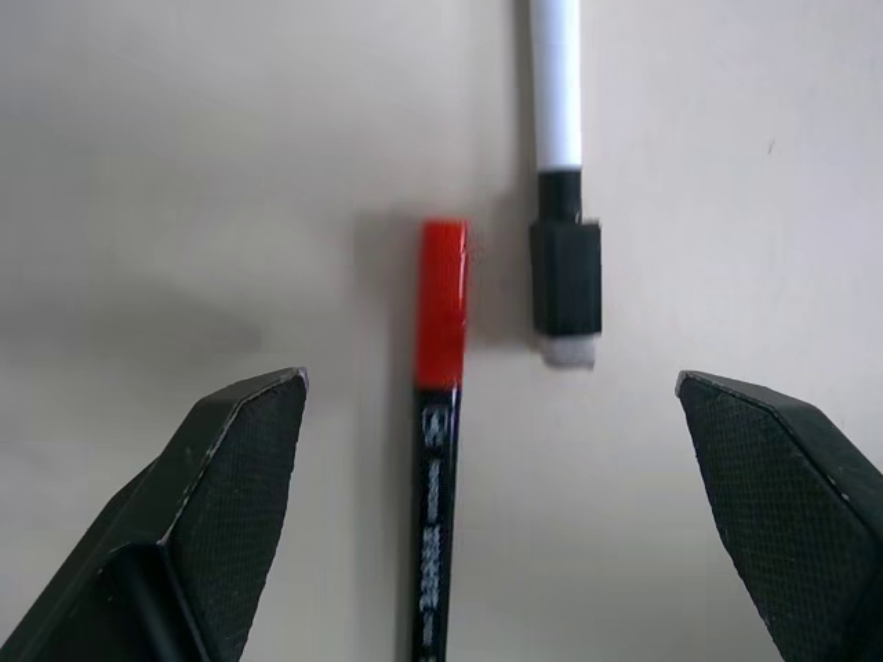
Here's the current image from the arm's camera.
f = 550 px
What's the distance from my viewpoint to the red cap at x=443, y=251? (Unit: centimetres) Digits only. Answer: 11
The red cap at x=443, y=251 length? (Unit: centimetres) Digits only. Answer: 3
